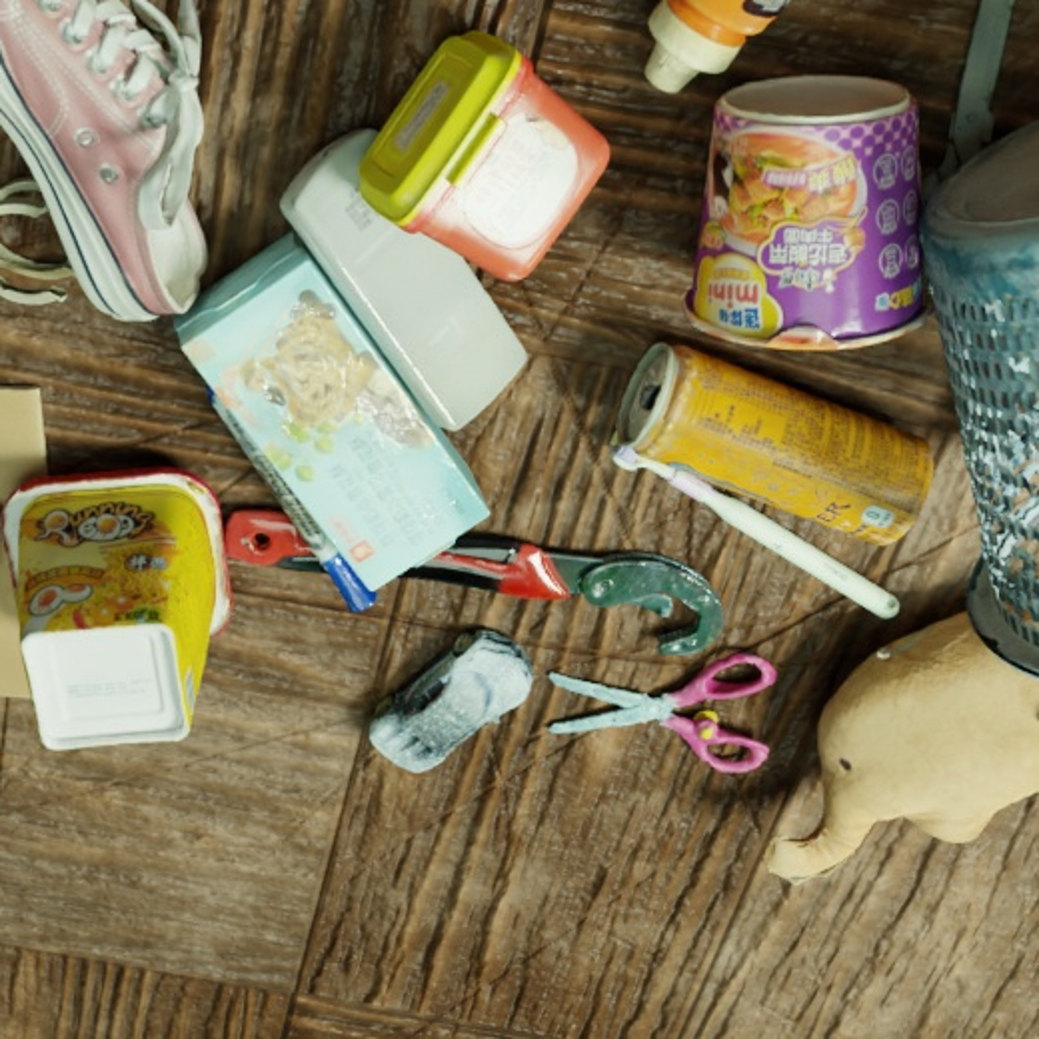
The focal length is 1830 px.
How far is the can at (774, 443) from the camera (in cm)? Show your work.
Opposite edges: (626, 385), (924, 499)
Real size across the view: about 15.6 cm
Apparent size = sqrt((924 - 626)^2 + (499 - 385)^2) = 319 px
Depth = focal length * real size / apparent size = 1830 * 15.6 / 319 = 89.5 cm
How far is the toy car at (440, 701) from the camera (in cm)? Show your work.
Opposite edges: (388, 760), (519, 646)
Real size across the view: about 9.7 cm
Apparent size = sqrt((519 - 388)^2 + (760 - 646)^2) = 174 px
Depth = focal length * real size / apparent size = 1830 * 9.7 / 174 = 102.0 cm
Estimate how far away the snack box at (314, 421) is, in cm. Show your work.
Opposite edges: (230, 274), (427, 561)
Real size across the view: about 17.2 cm
Apparent size = sqrt((427 - 230)^2 + (561 - 274)^2) = 348 px
Depth = focal length * real size / apparent size = 1830 * 17.2 / 348 = 90.4 cm
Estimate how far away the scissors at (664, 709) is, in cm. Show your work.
Opposite edges: (548, 677), (776, 677)
Real size across the view: about 12.7 cm
Apparent size = 776 - 548 = 228 px
Depth = focal length * real size / apparent size = 1830 * 12.7 / 228 = 101.9 cm
